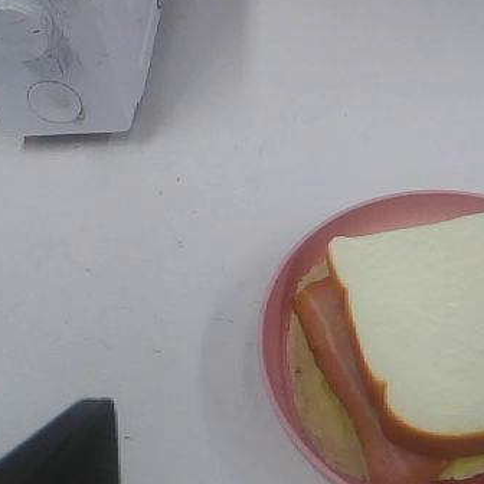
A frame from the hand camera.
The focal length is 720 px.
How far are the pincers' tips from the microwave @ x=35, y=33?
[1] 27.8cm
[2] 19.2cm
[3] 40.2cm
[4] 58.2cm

3

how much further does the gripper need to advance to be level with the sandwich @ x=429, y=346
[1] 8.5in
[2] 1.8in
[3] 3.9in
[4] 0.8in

1

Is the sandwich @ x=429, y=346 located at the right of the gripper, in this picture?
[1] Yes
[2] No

1

